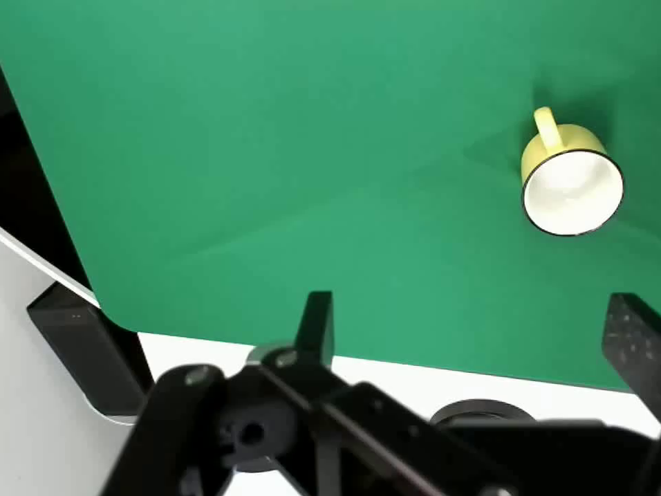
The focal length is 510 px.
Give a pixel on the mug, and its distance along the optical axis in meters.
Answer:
(572, 189), 0.533 meters

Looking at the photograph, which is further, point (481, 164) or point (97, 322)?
point (97, 322)

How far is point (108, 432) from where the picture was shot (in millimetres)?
1293

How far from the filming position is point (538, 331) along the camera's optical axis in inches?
27.21

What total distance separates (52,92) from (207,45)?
22.2 centimetres

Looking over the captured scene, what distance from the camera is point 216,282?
77.9 centimetres

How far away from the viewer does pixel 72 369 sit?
3.809ft

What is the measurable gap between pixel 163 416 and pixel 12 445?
1208 millimetres

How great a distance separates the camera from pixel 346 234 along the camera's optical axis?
26.46 inches

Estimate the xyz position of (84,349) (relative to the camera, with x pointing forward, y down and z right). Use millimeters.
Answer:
(1112, 213, -509)

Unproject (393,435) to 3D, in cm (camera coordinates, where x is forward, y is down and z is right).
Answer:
(8.3, 3.1, 1.0)

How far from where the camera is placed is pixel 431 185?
602 millimetres

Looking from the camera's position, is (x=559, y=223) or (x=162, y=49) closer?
(x=559, y=223)

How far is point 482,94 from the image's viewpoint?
1.732ft

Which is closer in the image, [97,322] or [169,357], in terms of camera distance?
[169,357]

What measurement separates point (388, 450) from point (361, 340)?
2.325 ft

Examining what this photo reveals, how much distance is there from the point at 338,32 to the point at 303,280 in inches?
13.52

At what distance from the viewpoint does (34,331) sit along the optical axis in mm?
1130
